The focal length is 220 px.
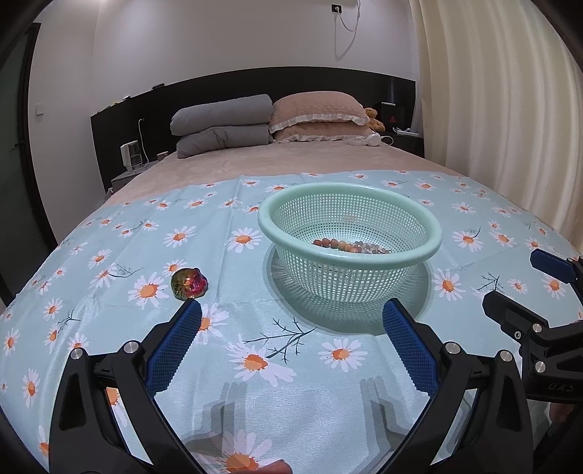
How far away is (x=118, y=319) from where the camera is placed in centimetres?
19.7

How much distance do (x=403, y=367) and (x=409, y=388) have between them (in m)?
0.022

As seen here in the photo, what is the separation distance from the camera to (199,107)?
1.126m

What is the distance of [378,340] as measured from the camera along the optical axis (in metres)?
0.185

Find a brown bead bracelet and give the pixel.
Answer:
(338, 243)

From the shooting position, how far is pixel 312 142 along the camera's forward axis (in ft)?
4.280

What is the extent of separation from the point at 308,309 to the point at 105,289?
28.1cm

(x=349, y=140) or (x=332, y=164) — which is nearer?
(x=332, y=164)

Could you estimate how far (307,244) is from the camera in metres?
0.174

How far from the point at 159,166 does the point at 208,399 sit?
120.3 centimetres

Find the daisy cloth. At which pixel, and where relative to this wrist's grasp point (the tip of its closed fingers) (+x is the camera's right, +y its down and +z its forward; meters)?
(109, 255), offset (-0.337, -0.001, 0.183)

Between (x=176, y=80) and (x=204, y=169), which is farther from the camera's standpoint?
(x=176, y=80)

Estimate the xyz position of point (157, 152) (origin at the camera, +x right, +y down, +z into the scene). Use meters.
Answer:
(-1.095, -0.694, 1.512)

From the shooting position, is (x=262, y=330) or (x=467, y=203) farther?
(x=467, y=203)

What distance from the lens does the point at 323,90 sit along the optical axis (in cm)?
148.8

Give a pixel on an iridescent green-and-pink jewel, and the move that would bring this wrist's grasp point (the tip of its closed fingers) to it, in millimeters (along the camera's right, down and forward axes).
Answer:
(190, 283), offset (-116, 19, 106)

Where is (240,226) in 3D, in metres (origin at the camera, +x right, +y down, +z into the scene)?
(-0.083, -0.016, 0.359)

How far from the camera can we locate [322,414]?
0.126 meters

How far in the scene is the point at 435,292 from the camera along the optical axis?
227 mm

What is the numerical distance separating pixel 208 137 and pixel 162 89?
0.796 meters

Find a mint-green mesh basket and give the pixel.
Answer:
[435,240]
